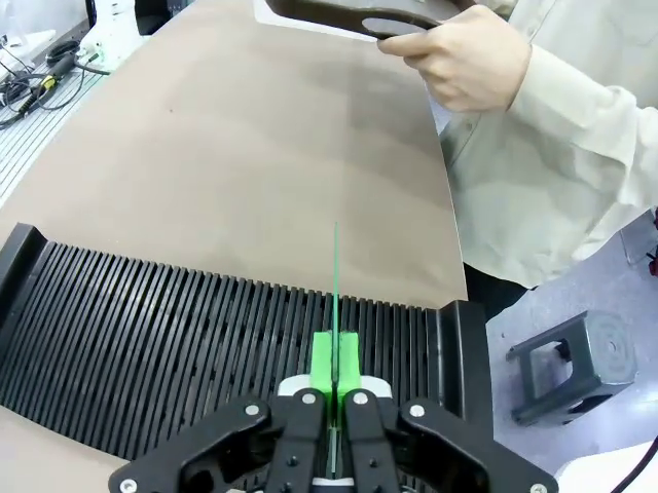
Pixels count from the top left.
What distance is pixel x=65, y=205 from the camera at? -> About 0.366 m
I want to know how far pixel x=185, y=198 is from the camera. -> About 0.397 m
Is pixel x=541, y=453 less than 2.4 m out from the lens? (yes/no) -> Yes
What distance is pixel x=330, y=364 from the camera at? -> About 0.133 m
